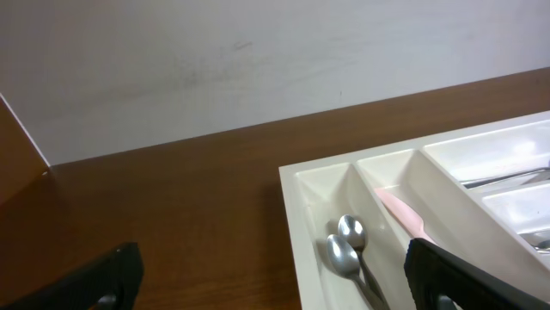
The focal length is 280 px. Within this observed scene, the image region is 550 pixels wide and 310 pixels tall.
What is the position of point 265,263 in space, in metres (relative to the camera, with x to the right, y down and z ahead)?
(-0.012, 0.116, 0.302)

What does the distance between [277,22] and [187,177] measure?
0.332 metres

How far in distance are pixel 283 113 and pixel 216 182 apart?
0.236m

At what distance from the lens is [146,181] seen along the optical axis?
0.504m

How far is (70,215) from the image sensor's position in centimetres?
45.6

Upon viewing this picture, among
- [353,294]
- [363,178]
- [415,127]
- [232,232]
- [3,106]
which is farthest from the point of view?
[3,106]

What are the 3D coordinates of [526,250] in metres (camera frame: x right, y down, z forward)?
(0.186, 0.070, 0.206)

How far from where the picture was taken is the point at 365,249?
287 mm

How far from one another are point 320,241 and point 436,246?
234 mm

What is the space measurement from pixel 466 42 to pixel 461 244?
1.542 ft

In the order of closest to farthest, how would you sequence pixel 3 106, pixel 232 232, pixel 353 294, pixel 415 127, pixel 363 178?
pixel 353 294 < pixel 363 178 < pixel 232 232 < pixel 415 127 < pixel 3 106

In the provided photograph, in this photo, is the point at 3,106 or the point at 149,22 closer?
the point at 149,22

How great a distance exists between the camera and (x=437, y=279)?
78 millimetres

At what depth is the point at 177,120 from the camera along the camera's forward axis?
608mm

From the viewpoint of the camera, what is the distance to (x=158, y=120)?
60.6 centimetres

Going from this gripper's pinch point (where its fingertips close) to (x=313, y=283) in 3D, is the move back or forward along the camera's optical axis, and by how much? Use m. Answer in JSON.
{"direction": "forward", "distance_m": 0.124}

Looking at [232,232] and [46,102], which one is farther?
[46,102]

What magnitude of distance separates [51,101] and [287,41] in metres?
0.504

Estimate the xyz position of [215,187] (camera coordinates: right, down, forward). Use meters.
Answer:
(-0.097, 0.050, 0.445)

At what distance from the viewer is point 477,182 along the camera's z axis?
337mm

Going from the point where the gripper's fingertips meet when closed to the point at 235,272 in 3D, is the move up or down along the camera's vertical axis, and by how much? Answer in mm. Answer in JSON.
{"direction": "down", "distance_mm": 92}

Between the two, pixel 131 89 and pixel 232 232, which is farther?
pixel 131 89

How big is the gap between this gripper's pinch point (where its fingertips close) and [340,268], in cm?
19.6

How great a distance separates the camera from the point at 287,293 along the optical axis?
0.266 meters

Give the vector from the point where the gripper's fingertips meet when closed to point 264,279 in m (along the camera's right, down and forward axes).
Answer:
(-0.011, 0.093, 0.189)

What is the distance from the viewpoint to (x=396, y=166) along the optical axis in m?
0.349

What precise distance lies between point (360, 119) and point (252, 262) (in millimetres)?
362
